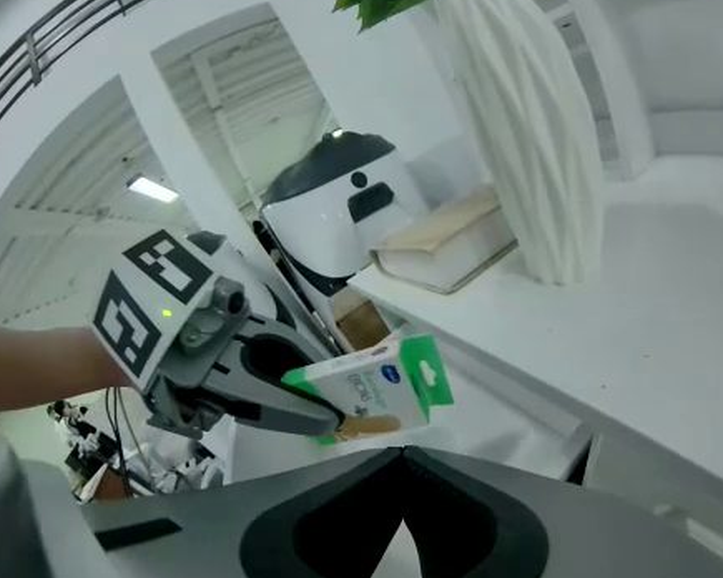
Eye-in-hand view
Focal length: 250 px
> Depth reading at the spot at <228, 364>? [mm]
168 mm
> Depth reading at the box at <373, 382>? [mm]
161 mm
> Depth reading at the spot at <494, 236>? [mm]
216 mm
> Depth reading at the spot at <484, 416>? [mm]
281 mm
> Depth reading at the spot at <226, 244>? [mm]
807 mm
